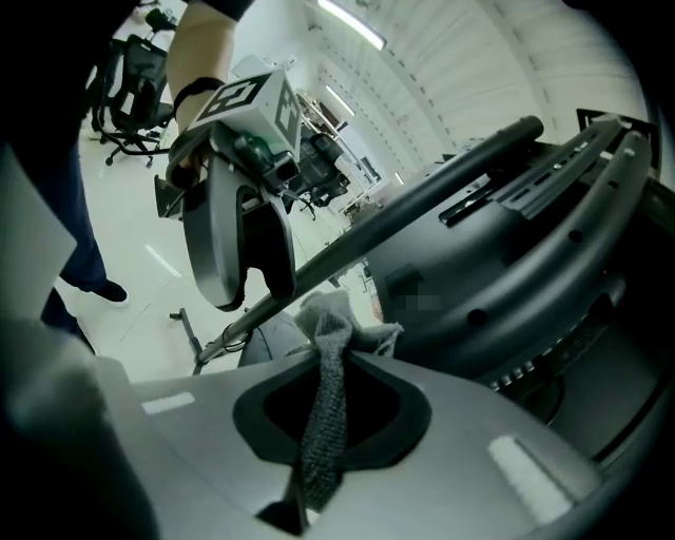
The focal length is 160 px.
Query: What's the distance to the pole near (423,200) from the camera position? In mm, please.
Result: Approximately 221 mm.
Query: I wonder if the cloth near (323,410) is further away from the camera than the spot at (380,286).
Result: no
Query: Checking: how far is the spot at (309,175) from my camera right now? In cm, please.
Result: Approximately 122.4 cm.
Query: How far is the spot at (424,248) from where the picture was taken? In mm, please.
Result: Approximately 271 mm.
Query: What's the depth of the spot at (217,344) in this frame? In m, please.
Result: Approximately 0.422 m.
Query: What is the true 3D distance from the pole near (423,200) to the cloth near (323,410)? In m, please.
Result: Just about 0.281 m.
